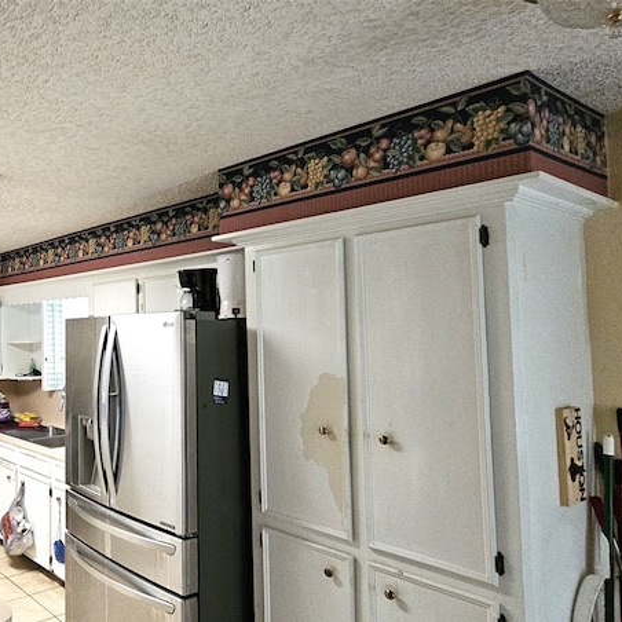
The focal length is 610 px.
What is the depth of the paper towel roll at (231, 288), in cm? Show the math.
Endpoints: (230, 252), (231, 317)
Actual size: about 29.8 cm
Size in the image = sqrt((231 - 230)^2 + (317 - 252)^2) = 65 px
Depth = focal length * actual size / size in the image = 610 * 29.8 / 65 = 279.7 cm
